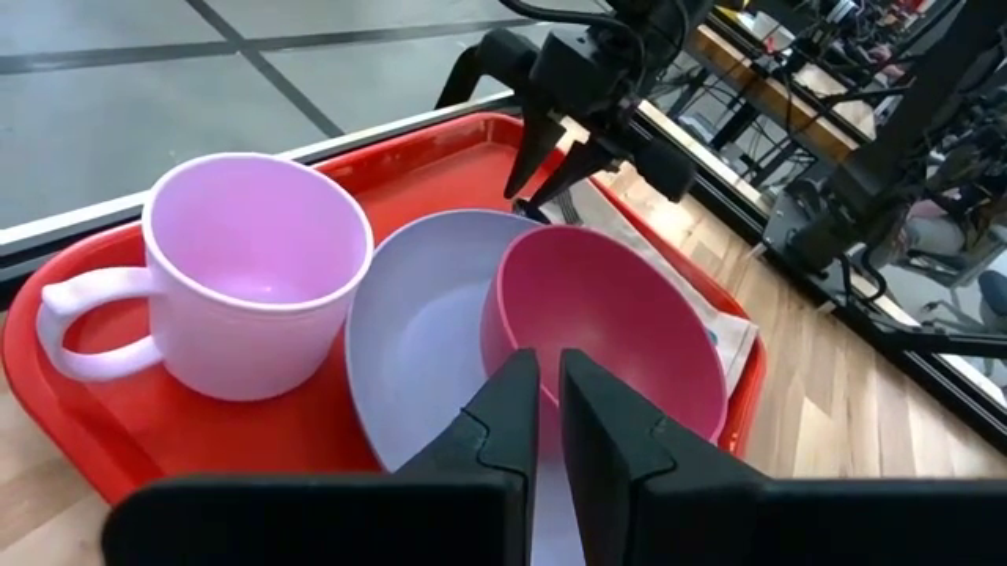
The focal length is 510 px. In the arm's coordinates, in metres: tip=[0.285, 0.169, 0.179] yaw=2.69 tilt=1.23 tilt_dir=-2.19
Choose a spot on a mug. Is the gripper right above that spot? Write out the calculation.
Mug: at (257, 230)
Going straight down, the gripper lands: below the picture
Error right in the picture ≈ -0.098 m
Error up in the picture ≈ 0.139 m
Picture right, in the arm's axes = (cos(yaw), sin(yaw)) = (cos(2.69), sin(2.69)) = (-0.900, 0.436)
Picture up, in the arm's axes = (-sin(yaw), cos(yaw)) = (-0.436, -0.900)
Move = error right * picture right + error up * picture up = -0.098 * (-0.900, 0.436) + 0.139 * (-0.436, -0.900) = (0.028, -0.168) m
New position = tip + move = (0.285, 0.169) + (0.028, -0.168) = (0.313, 0.001) m
Length of the move = sqrt(0.028^2 + (-0.168)^2) = 0.170 m
Lined up (within 0.02 m)? 0.170 >= 0.02, so no
